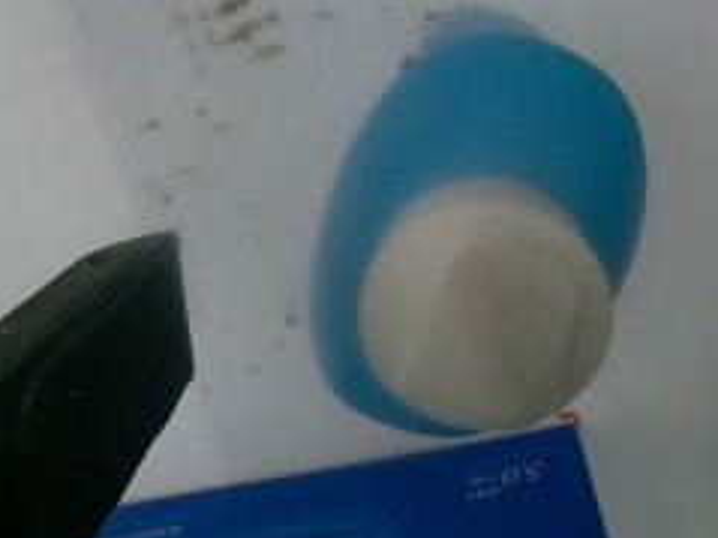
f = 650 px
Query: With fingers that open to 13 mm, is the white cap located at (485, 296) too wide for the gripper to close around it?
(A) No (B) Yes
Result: (B) Yes
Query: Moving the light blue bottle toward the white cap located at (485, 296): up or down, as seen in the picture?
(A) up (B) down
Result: (B) down
